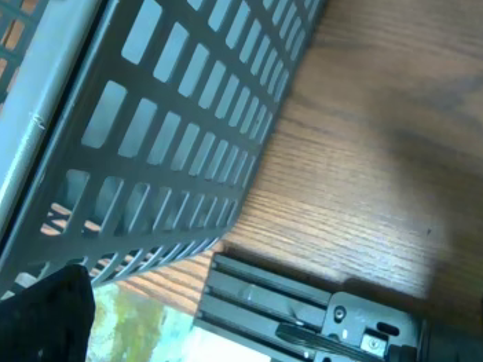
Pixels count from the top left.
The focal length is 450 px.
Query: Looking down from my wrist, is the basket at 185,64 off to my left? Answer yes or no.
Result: Yes
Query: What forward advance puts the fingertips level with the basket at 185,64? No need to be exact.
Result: 0.12 metres
